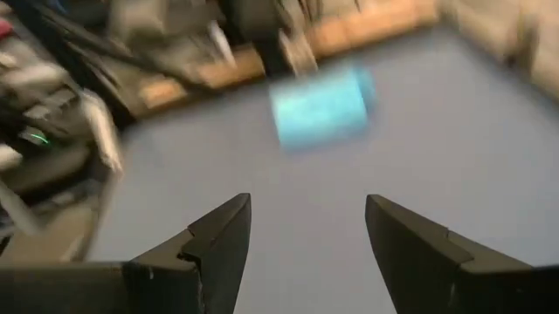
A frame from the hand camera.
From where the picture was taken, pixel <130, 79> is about 597 mm away.
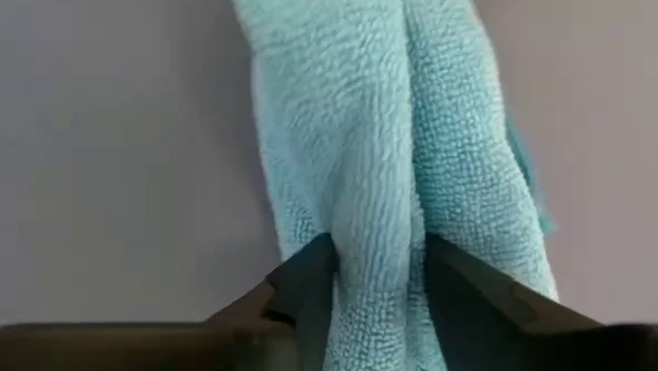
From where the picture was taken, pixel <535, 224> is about 92 mm away.
